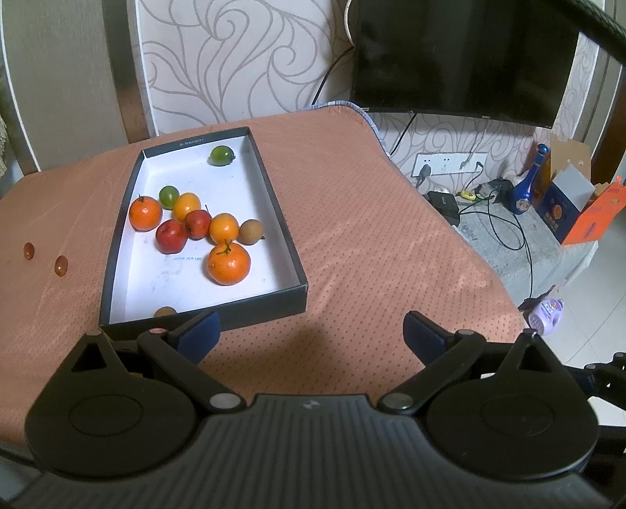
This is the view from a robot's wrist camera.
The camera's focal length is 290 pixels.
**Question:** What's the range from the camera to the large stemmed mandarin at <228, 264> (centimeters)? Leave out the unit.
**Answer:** 24.1

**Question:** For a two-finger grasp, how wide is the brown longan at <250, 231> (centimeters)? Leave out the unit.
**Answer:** 2.5

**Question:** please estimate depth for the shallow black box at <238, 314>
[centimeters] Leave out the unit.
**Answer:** 21.5

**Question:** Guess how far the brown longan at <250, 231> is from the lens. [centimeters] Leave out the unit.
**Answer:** 28.5

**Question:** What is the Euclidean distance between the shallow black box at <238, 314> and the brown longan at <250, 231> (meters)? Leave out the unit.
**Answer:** 0.097

